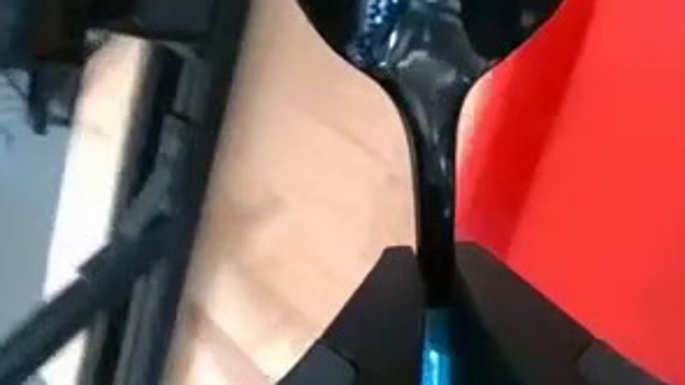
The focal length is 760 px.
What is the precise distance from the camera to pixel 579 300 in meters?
0.275

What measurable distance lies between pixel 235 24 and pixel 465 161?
189mm

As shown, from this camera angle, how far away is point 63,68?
356 millimetres

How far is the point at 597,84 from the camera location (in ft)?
0.871

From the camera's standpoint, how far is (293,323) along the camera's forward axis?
398mm

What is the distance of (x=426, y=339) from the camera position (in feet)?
0.278

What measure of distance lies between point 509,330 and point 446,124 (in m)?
0.030

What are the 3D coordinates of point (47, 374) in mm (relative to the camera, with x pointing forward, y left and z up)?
(623, 241, -148)

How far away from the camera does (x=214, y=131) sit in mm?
436

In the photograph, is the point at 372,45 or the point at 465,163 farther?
the point at 465,163

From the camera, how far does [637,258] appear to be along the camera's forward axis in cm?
25.9

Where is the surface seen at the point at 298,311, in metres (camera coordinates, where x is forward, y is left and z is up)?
(0.394, 0.023, -0.061)

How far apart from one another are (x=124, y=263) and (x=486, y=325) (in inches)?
15.27

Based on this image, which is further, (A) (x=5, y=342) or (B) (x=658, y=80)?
(A) (x=5, y=342)

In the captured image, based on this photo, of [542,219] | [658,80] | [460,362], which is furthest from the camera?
[542,219]

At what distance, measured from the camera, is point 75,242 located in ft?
1.885

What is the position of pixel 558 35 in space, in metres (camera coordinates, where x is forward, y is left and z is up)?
(0.267, -0.078, 0.056)

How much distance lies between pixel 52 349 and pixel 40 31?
0.610 feet

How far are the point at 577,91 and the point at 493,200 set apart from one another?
5.0 cm

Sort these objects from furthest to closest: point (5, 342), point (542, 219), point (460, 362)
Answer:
point (5, 342)
point (542, 219)
point (460, 362)

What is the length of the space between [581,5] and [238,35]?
0.212m

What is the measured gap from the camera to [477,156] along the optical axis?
277 mm
